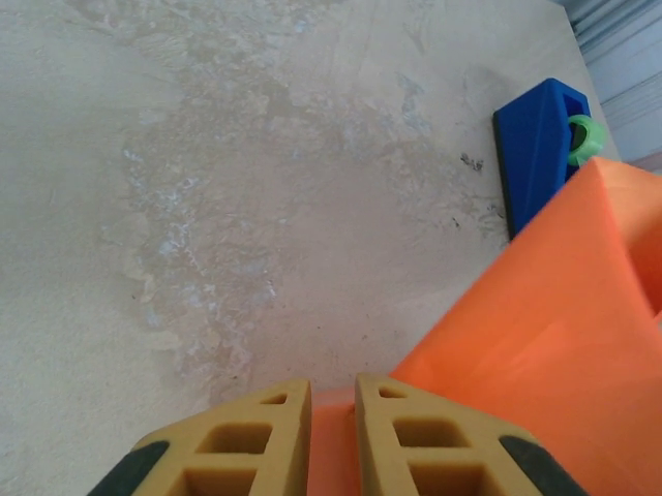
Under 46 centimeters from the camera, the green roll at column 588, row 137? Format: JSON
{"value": true}
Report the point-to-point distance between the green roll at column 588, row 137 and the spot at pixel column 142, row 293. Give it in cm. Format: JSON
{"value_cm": 37.7}
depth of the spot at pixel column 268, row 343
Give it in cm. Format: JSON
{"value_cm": 23.8}
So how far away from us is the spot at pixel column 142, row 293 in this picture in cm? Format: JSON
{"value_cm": 21.2}
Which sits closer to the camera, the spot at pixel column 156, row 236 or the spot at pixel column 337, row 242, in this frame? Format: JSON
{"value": "spot at pixel column 156, row 236"}
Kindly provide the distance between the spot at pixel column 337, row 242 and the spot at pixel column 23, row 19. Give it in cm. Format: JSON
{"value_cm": 22.3}
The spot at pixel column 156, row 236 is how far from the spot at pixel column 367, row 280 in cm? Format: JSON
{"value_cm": 14.2}
